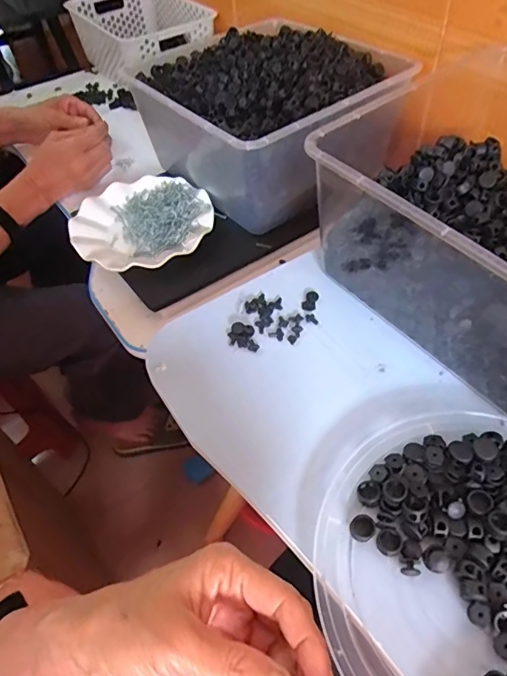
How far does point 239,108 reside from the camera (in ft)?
2.164

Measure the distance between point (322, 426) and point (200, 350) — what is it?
0.432 ft

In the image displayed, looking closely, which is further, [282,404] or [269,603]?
[282,404]

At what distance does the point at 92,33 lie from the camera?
0.941 metres

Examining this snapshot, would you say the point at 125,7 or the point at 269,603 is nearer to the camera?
the point at 269,603

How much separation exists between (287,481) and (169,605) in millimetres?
169

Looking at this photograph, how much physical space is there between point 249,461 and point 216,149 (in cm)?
41.4

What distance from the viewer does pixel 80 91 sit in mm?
1005

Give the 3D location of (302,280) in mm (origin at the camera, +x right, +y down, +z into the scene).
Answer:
(50, -59, 492)

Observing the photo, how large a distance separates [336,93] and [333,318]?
0.294 meters

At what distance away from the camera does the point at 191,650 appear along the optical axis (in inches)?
8.35

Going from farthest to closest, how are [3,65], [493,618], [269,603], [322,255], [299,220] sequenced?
[3,65] → [299,220] → [322,255] → [493,618] → [269,603]

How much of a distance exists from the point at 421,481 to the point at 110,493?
911 millimetres

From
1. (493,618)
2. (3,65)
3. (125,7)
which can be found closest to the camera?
(493,618)

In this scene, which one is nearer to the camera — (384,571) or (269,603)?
(269,603)

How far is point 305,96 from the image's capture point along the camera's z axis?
1.913ft

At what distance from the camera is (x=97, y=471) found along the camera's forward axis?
1.117 metres

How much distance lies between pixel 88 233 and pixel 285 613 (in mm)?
542

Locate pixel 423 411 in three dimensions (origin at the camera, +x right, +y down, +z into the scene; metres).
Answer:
(0.139, 0.060, 0.394)

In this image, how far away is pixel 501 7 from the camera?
0.502 metres

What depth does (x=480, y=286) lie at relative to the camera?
435 millimetres

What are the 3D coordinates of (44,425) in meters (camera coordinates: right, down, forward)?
(-0.464, 0.193, 1.070)

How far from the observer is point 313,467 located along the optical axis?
38.3cm
